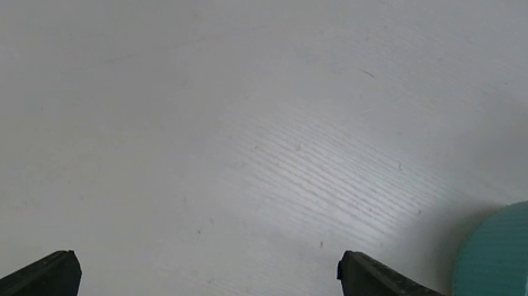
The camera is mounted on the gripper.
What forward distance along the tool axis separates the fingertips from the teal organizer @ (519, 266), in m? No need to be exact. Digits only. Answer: 0.07
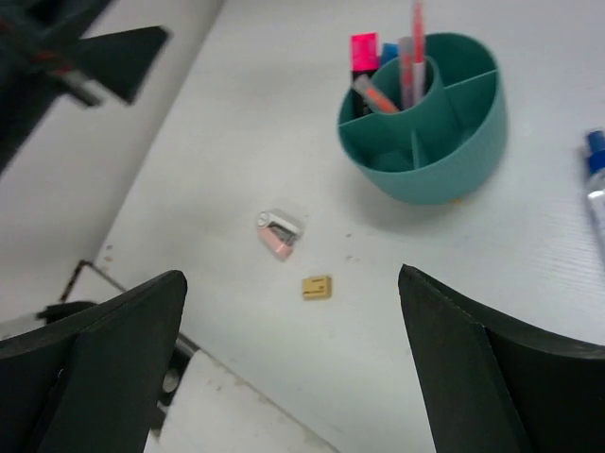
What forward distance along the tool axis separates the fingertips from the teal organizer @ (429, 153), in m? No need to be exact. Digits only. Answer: 0.20
